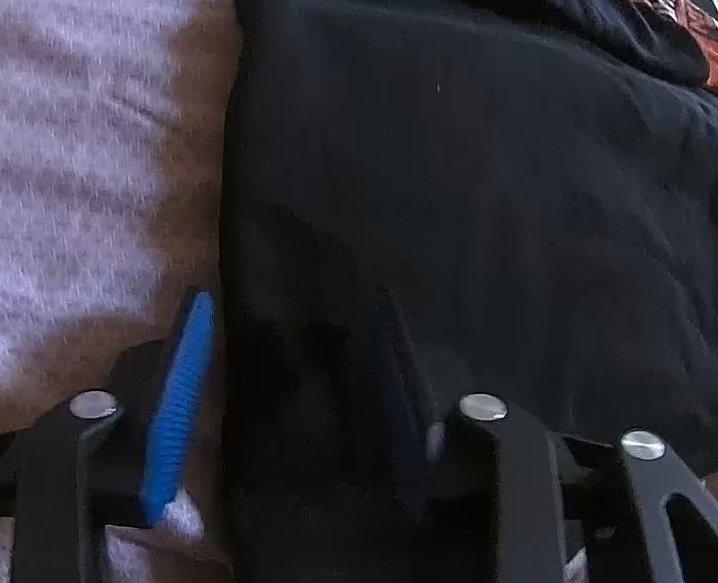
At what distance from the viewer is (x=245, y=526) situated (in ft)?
0.390

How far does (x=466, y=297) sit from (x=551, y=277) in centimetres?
3.7

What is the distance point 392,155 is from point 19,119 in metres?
0.108

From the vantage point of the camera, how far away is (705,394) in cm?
19.5

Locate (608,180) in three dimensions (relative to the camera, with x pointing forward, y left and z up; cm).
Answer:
(19.8, -10.0, 3.9)

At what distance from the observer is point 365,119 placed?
0.155m

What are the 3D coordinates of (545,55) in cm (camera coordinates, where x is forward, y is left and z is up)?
(20.4, -8.1, 9.4)

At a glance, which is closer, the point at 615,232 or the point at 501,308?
the point at 501,308

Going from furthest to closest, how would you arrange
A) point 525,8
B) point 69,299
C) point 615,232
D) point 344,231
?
point 525,8 → point 615,232 → point 344,231 → point 69,299

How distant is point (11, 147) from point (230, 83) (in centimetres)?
6.8

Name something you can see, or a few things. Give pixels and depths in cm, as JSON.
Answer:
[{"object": "black shirt", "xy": [463, 159], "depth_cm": 16.8}]

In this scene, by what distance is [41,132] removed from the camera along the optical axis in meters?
0.124

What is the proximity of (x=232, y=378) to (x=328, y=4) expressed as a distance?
129 millimetres

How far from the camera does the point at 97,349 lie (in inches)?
4.68

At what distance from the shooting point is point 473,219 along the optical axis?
164mm

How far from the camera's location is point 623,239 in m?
0.193

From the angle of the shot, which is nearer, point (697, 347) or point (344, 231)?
point (344, 231)

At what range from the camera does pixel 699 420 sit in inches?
7.53
